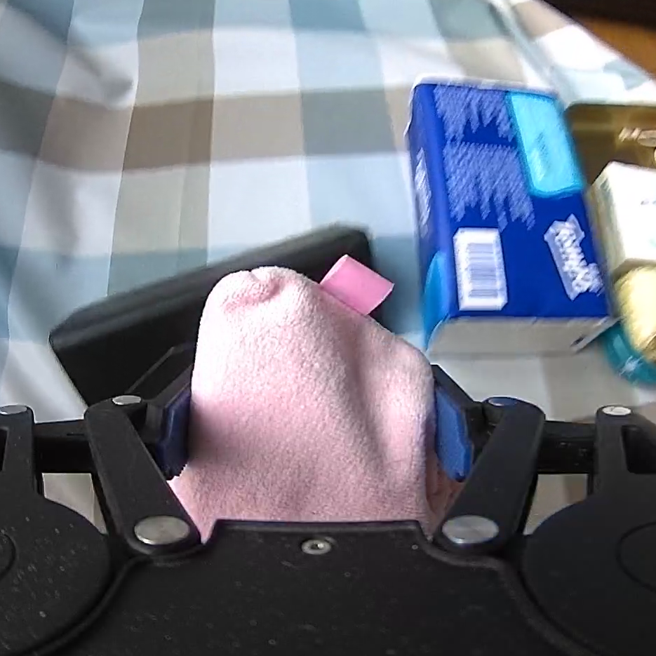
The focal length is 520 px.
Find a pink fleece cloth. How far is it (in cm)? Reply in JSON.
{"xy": [311, 422], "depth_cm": 11.1}
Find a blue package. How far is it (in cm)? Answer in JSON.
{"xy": [506, 248], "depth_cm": 24.6}
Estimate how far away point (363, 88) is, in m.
0.37
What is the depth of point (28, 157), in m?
0.31
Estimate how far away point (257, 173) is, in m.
0.34
